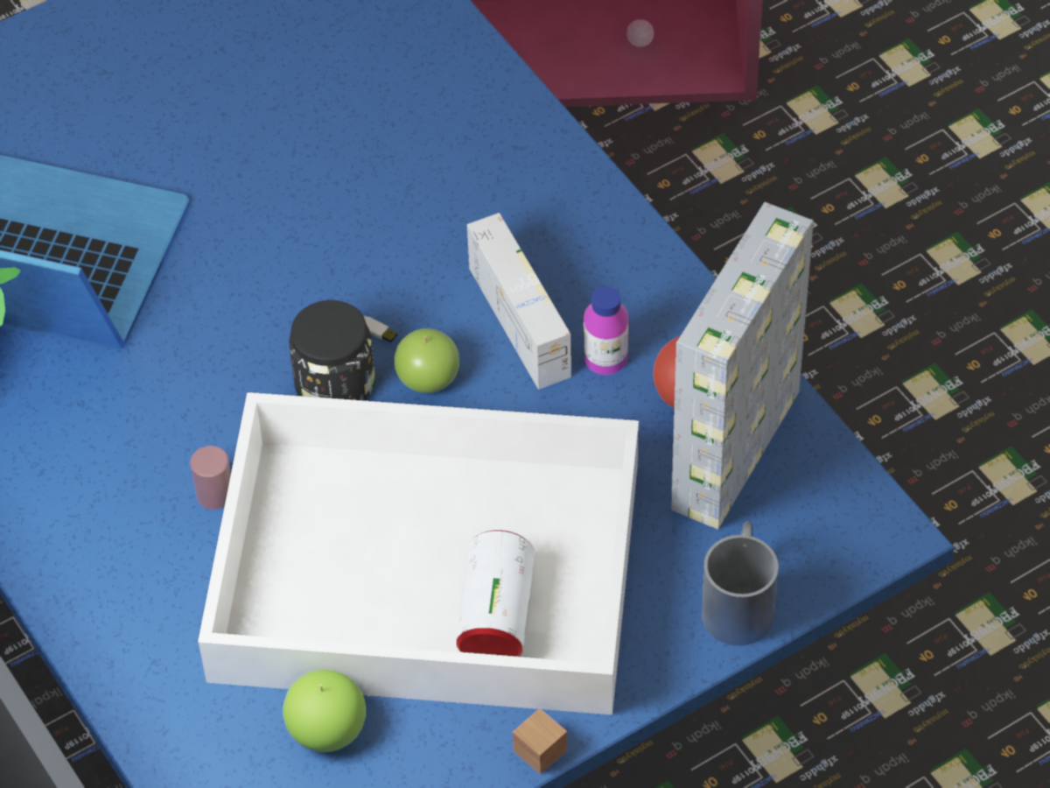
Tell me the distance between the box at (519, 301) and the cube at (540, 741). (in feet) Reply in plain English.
As the crow flies, the box at (519, 301) to the cube at (540, 741) is 1.7ft.
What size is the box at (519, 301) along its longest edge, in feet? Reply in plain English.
The overall length of the box at (519, 301) works out to 0.6ft.
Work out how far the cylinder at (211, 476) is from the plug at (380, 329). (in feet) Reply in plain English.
Taking depth into account, the cylinder at (211, 476) and the plug at (380, 329) are 0.9ft apart.
